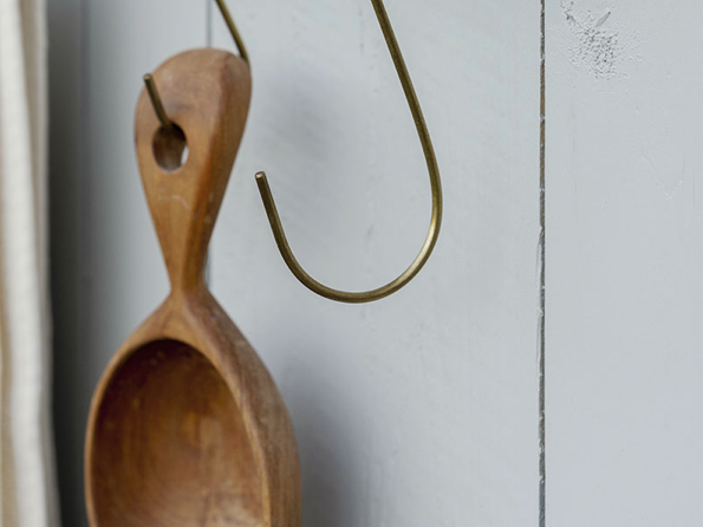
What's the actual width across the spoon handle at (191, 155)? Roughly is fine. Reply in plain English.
26 mm

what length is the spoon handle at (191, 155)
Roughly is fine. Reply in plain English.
Approximately 67 mm.

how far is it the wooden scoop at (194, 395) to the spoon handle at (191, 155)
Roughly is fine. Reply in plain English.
That's roughly 69 mm.

